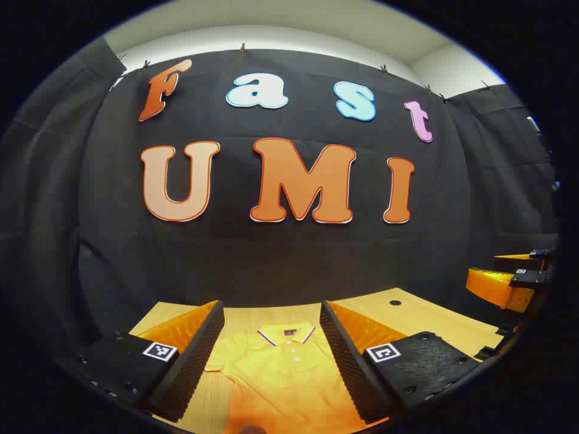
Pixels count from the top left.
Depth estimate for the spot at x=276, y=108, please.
64.2 cm

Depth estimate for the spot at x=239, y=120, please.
62.1 cm

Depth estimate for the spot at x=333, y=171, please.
66.8 cm

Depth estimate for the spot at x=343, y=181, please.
67.4 cm

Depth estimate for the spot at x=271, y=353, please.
38.4 cm

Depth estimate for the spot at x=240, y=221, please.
64.3 cm

